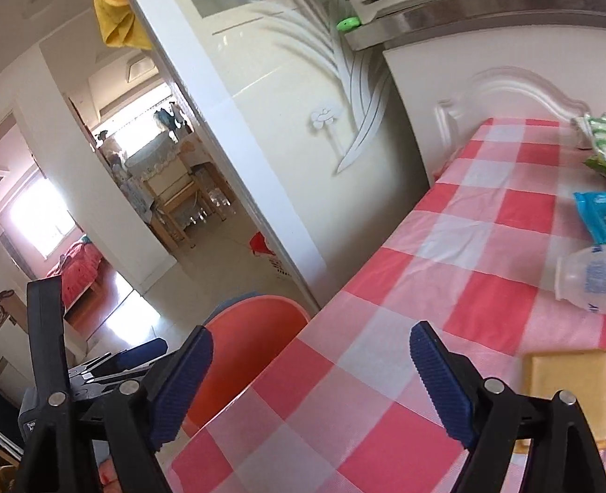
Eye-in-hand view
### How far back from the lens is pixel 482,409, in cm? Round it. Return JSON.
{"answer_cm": 6}

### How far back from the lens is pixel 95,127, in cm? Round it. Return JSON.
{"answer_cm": 370}

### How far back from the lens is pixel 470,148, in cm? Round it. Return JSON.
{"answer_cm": 32}

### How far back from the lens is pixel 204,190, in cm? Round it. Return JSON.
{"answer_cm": 233}

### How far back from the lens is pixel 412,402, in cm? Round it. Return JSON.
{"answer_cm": 15}

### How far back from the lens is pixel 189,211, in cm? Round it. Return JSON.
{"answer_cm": 243}

